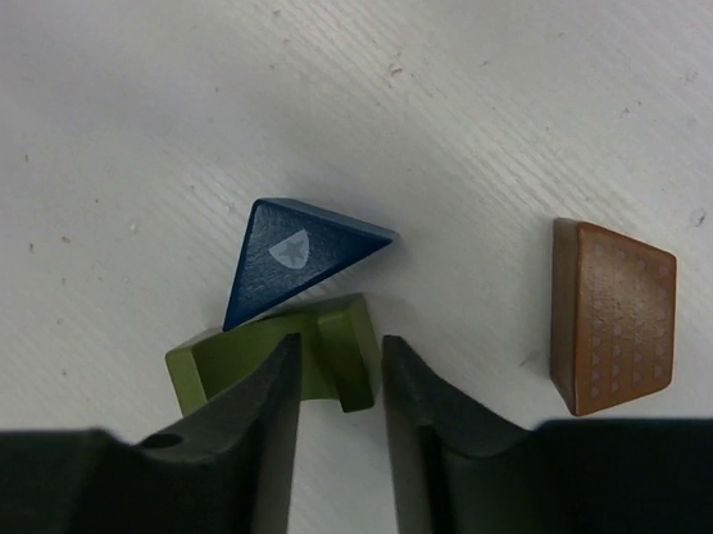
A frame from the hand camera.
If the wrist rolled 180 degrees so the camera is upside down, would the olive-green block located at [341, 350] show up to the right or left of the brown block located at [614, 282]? right
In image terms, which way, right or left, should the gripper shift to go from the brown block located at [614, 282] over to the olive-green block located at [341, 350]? left
